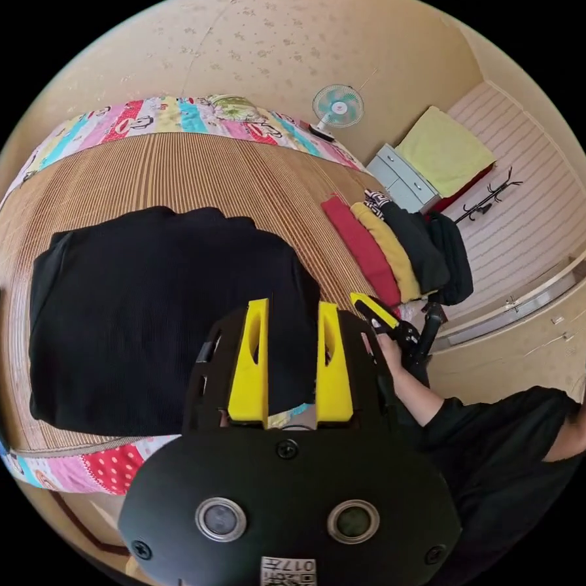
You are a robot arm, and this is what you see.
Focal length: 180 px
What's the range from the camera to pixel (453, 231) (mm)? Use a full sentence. The range from the camera to pixel (453, 231) is 486 mm.
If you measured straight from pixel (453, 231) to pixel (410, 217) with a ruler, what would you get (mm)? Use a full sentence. Pixel (453, 231) and pixel (410, 217) sit about 242 mm from each other.
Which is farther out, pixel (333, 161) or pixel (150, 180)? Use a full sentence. Between pixel (333, 161) and pixel (150, 180), the more distant from the lens is pixel (333, 161).
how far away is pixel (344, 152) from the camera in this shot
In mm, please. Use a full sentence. Seen from the camera, pixel (344, 152) lies at a depth of 1119 mm.
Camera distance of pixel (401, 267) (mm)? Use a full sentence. The camera's distance to pixel (401, 267) comes out to 425 mm.
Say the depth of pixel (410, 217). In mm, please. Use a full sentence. The camera sees pixel (410, 217) at a depth of 438 mm.
